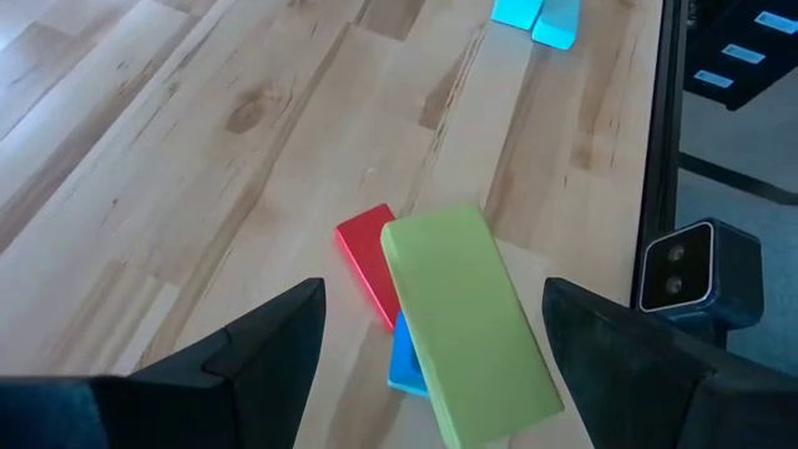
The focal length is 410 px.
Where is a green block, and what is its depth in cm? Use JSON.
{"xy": [491, 388], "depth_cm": 9.9}
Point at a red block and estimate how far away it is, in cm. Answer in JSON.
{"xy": [358, 231], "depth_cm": 20.9}
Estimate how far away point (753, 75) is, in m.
0.50
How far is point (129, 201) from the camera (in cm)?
21.6
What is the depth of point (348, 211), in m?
0.23
